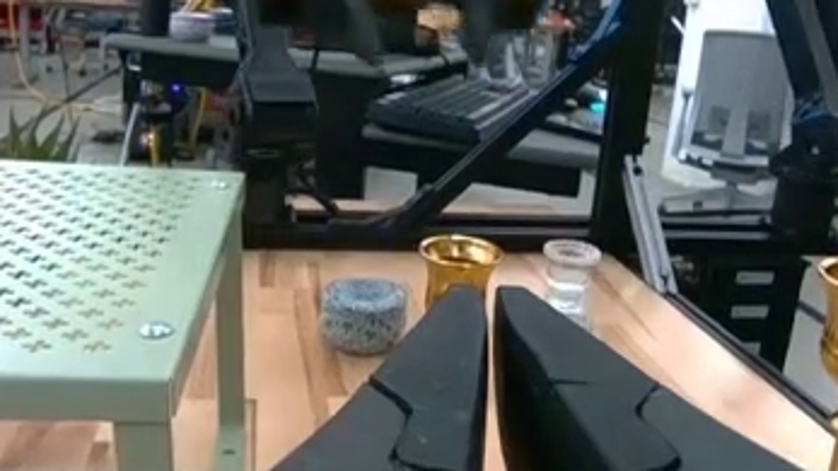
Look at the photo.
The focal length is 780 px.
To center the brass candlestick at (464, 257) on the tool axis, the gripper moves 0.6 cm right and 7.4 cm down.
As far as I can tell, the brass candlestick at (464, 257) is 29.6 cm from the camera.
